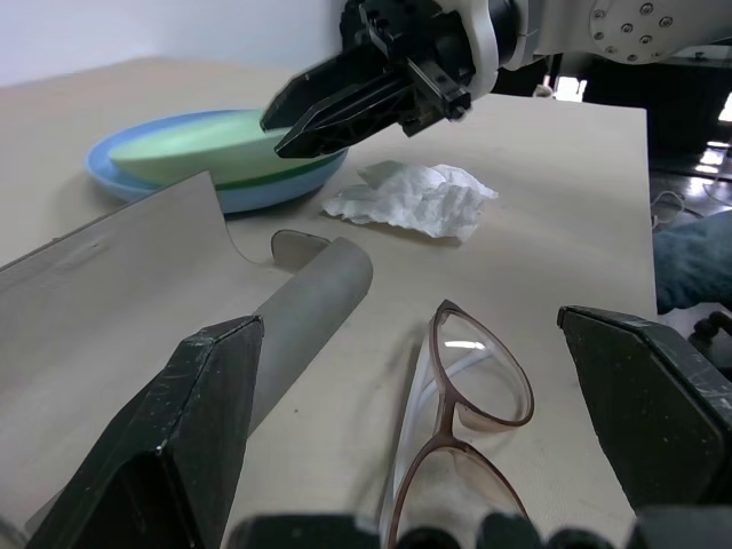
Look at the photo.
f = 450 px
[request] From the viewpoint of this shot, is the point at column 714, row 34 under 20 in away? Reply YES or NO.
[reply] YES
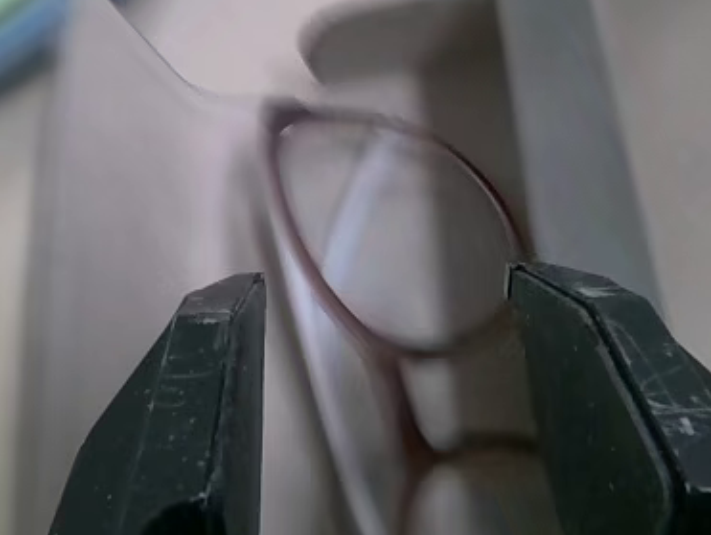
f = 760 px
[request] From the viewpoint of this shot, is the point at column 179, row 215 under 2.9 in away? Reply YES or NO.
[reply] NO
